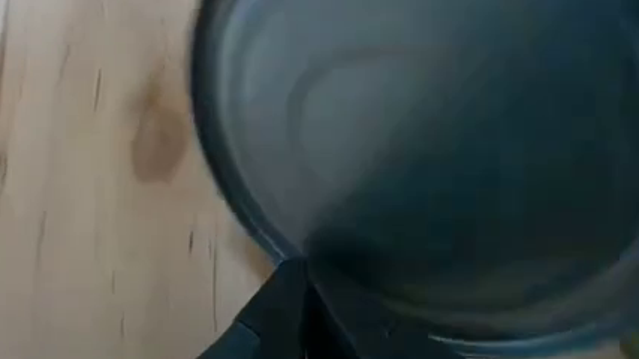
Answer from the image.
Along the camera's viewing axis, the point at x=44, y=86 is 15.1 centimeters out.
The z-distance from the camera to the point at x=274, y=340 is 6.7 centimeters.
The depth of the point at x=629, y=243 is 11.2 centimeters.
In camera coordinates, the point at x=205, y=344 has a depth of 11.6 centimeters.
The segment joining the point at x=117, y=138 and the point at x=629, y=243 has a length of 13.4 centimeters.
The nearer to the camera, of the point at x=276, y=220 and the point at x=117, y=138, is the point at x=276, y=220.
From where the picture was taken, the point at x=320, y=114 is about 12.4 centimeters away.
